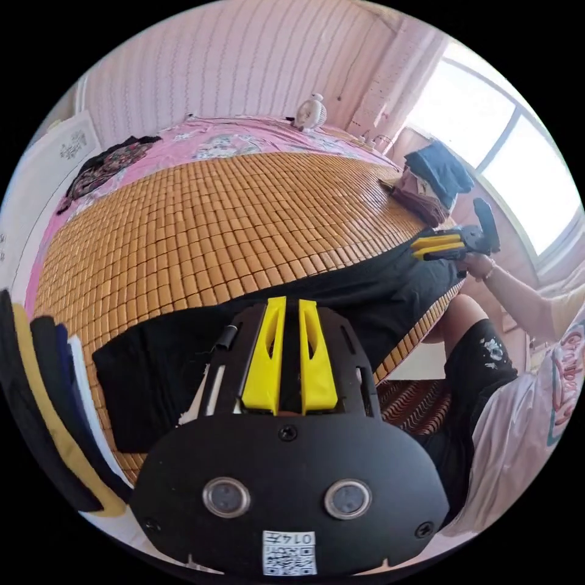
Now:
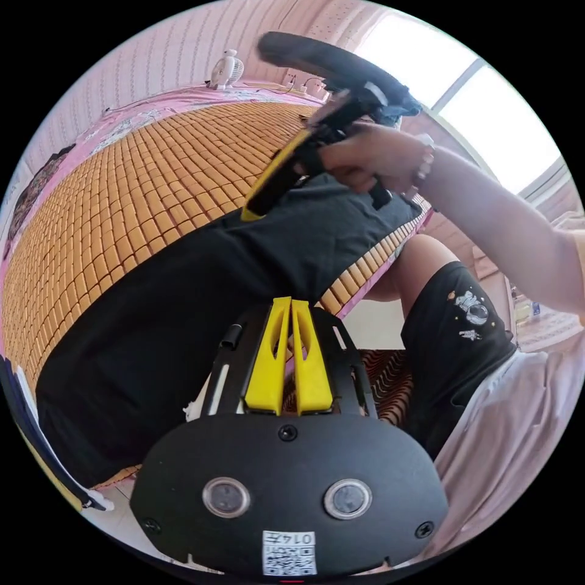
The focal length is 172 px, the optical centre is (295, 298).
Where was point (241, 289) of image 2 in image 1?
[375, 322]
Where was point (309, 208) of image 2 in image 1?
[403, 273]
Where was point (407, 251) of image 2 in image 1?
[453, 307]
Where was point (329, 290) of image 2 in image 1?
[414, 330]
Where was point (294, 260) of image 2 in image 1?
[398, 309]
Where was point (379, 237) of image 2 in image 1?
[438, 297]
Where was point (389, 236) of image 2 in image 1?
[444, 296]
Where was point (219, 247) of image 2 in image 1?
[361, 293]
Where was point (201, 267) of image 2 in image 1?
[353, 305]
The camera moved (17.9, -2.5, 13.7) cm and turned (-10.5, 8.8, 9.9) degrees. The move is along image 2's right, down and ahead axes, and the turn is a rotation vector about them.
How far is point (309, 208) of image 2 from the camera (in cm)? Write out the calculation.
Same point in image 1: (403, 273)
Lens distortion: too large to triangulate
Estimated depth ≈ 28.5 cm
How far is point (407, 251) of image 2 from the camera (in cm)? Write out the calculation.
Same point in image 1: (453, 307)
Lens distortion: too large to triangulate
Estimated depth ≈ 38.2 cm
